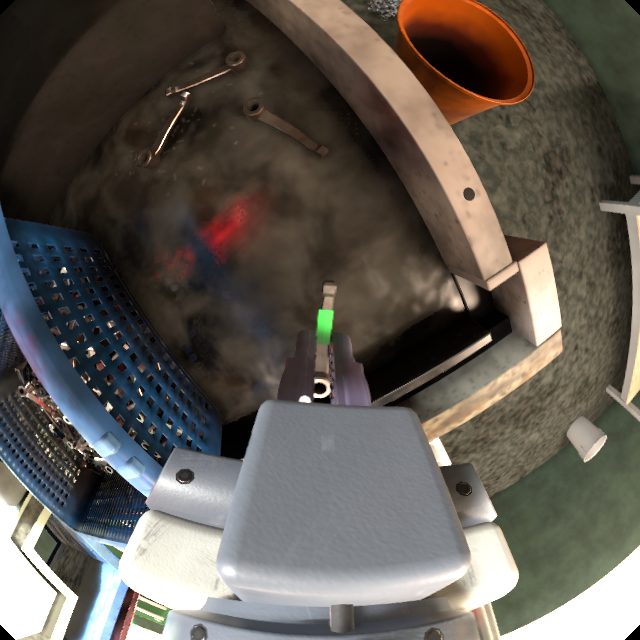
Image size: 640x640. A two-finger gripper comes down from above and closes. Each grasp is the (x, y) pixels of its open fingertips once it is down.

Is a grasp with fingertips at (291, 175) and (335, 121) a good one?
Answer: No

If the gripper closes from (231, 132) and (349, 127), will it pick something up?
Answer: No

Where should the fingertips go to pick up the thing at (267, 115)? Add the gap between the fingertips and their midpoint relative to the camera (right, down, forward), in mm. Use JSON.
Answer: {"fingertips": [[254, 93], [327, 169]], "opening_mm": 88, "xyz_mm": [-23, -141, 159]}

